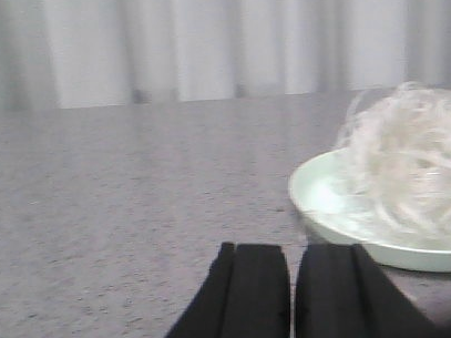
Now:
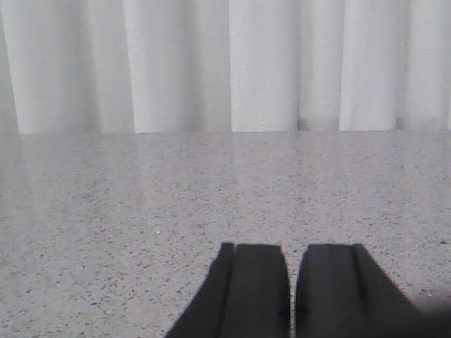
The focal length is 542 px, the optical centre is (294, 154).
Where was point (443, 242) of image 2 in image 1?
[279, 209]
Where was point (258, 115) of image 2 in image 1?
[91, 90]
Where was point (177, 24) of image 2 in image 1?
out of view
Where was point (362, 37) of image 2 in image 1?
[195, 5]
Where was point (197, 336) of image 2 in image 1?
on the gripper
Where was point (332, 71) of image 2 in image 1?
[168, 40]
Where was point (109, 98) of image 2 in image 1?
out of view
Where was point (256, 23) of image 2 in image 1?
out of view
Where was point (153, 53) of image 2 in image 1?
out of view
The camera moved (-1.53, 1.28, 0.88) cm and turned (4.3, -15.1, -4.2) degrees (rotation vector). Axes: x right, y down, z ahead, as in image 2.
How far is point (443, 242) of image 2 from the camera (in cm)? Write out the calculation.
In image 1: (279, 209)
Lens distortion: small
With the camera's turn undone = (279, 209) rotated by (-4.3, 15.1, 4.2) degrees = (419, 257)
Disparity in x = 419 − 443 = -24 px
Pixels from centre = 419 − 294 = 125 px
Depth = (focal length × move right − pixels from centre × move ahead) / disparity = (542 × (-1.53) − 125 × 0.88) / (-24) = (-829.26 − 110) / (-24) = -939.26 / (-24) = 39.1 cm
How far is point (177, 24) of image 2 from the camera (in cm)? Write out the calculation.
In image 1: out of view, so can't triangulate
Depth by eye ≈ 73.4 cm
